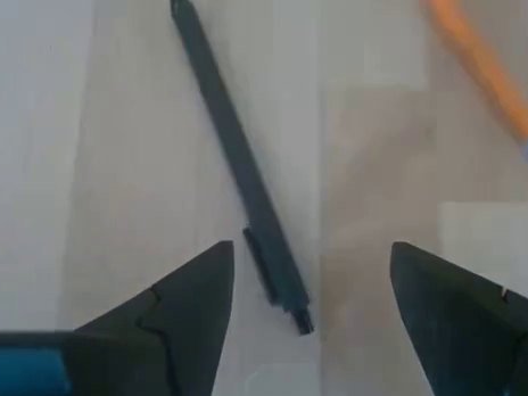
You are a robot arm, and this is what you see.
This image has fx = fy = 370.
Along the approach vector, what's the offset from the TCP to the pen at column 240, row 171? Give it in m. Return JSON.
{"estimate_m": 0.038}
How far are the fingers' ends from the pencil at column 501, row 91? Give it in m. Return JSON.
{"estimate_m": 0.120}
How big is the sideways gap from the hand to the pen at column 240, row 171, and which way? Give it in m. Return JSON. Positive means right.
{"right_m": -0.023}
